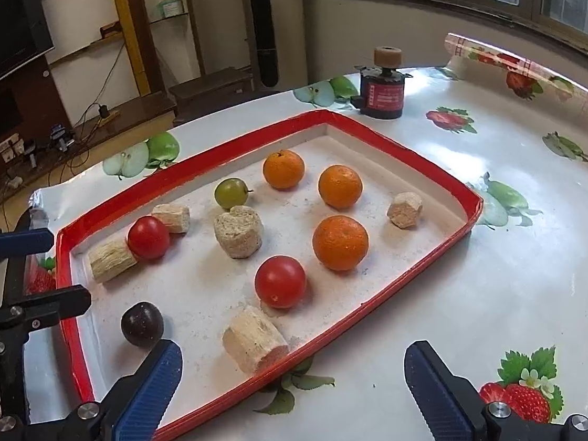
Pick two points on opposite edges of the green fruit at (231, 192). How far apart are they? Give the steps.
Physical size ≈ 2.9 cm
Endpoints: (215, 200), (247, 186)
Size in the image = √((247 − 215)² + (200 − 186)²) = 35 px
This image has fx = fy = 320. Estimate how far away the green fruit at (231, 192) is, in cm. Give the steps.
Depth = focal length × physical size ÷ size in the image = 320 × 2.9 ÷ 35 = 26.5 cm
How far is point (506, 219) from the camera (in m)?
0.242
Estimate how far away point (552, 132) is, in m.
0.361
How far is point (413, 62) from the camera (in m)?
1.334
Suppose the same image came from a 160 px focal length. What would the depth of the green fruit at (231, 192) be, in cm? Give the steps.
Depth = focal length × physical size ÷ size in the image = 160 × 2.9 ÷ 35 = 13.3 cm
